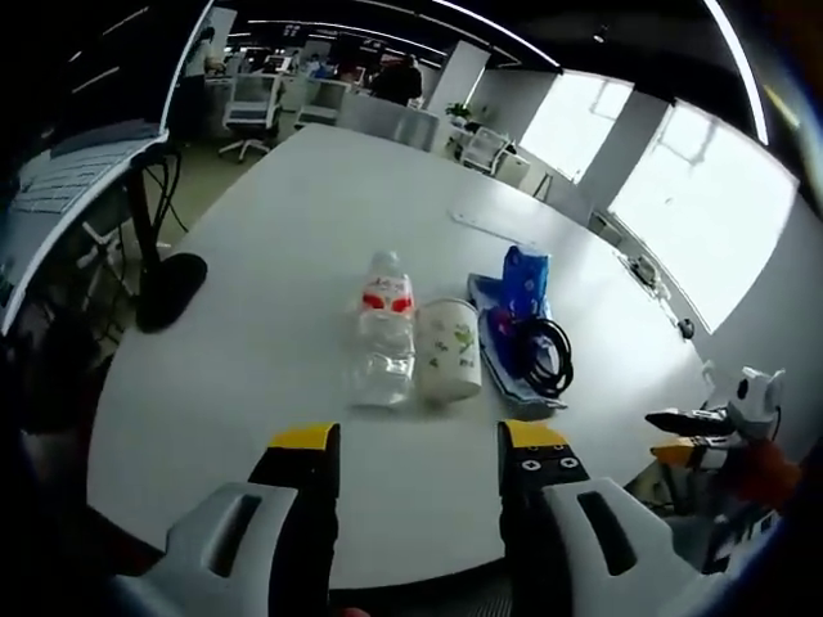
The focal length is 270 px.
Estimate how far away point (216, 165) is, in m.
1.779
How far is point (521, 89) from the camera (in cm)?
367.4
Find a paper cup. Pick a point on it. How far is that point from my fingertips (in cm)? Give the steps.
Where the fingertips would meet: at (413, 411), depth ≈ 12.4 cm
Paper cup: at (446, 321), depth ≈ 24.0 cm
Forward = object depth - fingertip depth = 24.0 - 12.4 = 11.6 cm
Right of the fingertips ≈ 2.7 cm
Down from the fingertips ≈ -3.7 cm
Distance = sqrt(forward^2 + right^2 + down^2) = sqrt(11.6^2 + 2.7^2 + (-3.7)^2) = 12.5 cm
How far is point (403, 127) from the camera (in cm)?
95.2
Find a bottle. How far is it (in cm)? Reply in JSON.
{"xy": [383, 363], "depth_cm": 24.7}
